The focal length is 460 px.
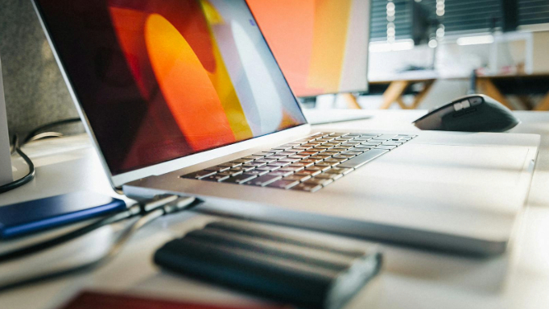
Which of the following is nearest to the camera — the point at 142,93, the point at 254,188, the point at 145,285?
the point at 145,285

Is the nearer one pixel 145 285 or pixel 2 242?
pixel 145 285

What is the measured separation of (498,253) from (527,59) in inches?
115

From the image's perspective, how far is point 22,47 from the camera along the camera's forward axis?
26.7 inches

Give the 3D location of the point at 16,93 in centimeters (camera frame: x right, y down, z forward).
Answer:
(-41, -10, 68)

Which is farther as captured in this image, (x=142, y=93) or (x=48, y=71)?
(x=48, y=71)

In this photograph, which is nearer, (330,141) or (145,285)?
(145,285)

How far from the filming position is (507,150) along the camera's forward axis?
1.62 feet

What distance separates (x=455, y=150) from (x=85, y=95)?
1.23ft

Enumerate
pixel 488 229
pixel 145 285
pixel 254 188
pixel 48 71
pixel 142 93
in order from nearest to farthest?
pixel 145 285 < pixel 488 229 < pixel 254 188 < pixel 142 93 < pixel 48 71

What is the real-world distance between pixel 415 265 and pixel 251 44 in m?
0.43

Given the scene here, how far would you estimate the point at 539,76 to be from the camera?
257 cm

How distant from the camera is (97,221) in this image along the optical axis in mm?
277

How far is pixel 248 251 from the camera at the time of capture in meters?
0.22

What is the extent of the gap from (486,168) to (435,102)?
311 centimetres

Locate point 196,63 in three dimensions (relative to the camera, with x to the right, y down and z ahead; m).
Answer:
(-0.08, -0.10, 0.48)

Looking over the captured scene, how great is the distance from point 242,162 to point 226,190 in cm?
10

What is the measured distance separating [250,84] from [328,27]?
0.38 m

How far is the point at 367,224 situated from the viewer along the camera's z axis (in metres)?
0.27

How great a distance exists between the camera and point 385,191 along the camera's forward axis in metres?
0.33

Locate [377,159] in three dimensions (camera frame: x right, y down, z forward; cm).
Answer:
(9, 0, 45)

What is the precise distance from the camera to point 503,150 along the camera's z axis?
49cm

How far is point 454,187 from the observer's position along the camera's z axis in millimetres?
340
